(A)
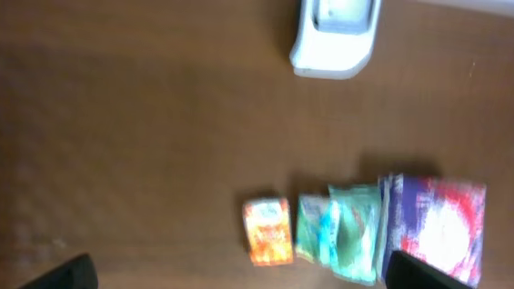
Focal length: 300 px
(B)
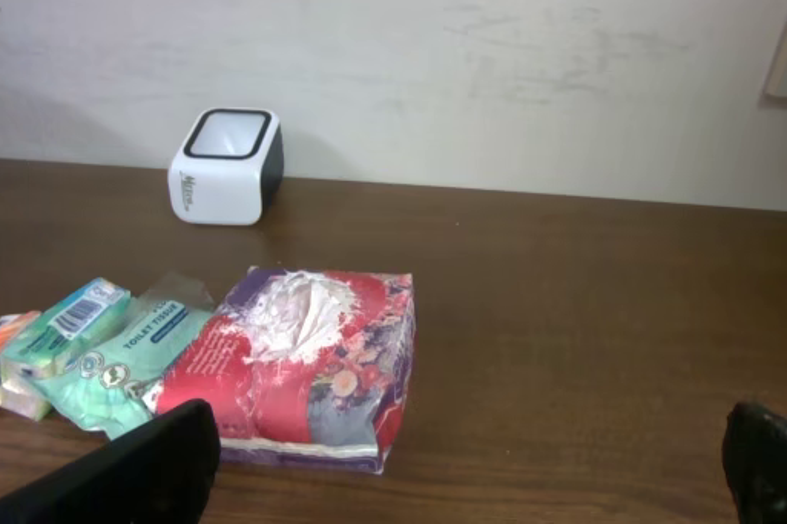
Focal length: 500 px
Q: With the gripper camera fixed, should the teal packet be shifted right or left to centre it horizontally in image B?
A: Right.
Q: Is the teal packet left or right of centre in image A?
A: Right.
